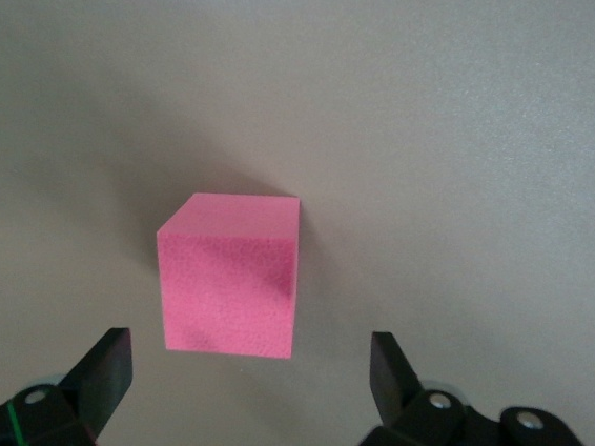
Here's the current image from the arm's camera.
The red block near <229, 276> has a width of 58 mm.
